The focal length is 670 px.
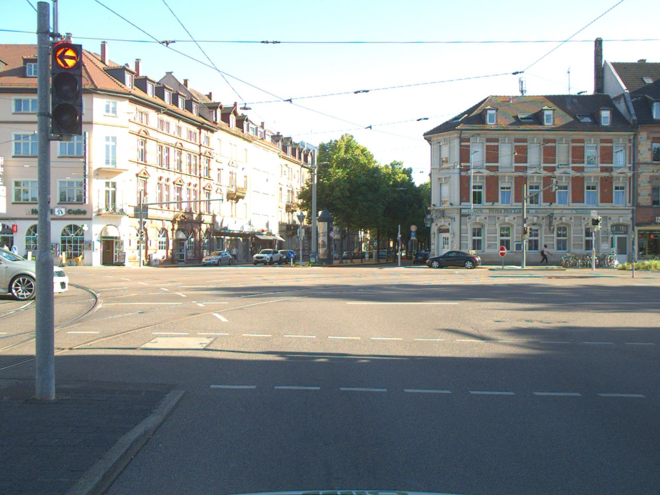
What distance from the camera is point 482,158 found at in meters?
58.2

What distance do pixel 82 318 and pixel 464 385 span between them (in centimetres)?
822

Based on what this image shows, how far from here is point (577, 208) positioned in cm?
5831

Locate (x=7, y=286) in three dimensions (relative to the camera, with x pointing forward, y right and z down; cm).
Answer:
(1704, -831, 95)

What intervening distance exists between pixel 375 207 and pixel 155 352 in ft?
202

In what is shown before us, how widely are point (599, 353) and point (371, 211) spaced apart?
60.2 metres

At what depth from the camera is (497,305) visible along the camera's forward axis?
16707 mm

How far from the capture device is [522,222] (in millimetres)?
53153

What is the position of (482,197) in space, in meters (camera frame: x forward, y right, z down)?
(58.23, 13.26, -4.11)

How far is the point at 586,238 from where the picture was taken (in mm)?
58783

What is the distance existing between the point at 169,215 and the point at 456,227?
28.3 metres

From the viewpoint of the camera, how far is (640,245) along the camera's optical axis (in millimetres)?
59021

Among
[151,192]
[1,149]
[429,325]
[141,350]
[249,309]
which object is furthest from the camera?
[151,192]

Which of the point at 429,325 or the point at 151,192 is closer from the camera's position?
the point at 429,325

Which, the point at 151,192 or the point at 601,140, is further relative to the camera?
the point at 151,192

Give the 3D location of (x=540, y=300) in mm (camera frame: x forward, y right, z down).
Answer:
(18301, 5764, 1370)

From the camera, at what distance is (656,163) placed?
193ft

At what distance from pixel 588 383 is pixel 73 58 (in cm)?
631

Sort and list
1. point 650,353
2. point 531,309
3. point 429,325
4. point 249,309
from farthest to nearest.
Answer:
1. point 531,309
2. point 249,309
3. point 429,325
4. point 650,353

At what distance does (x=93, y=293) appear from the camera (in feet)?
64.1

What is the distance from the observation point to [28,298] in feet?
57.6

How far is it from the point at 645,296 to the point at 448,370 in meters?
14.0

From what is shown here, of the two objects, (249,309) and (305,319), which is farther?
(249,309)
